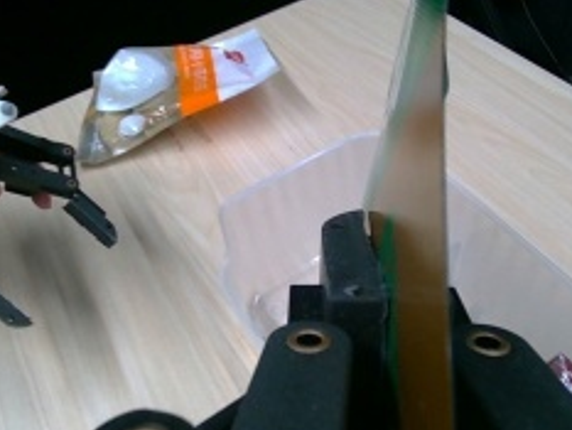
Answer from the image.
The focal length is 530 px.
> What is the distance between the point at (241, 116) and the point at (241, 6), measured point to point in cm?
57.6
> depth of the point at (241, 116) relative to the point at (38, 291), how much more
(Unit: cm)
10.0
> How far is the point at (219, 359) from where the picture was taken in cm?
36.2
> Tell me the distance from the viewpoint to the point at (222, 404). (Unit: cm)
34.2
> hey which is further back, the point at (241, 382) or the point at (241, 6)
point at (241, 6)
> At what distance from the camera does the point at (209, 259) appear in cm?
41.7
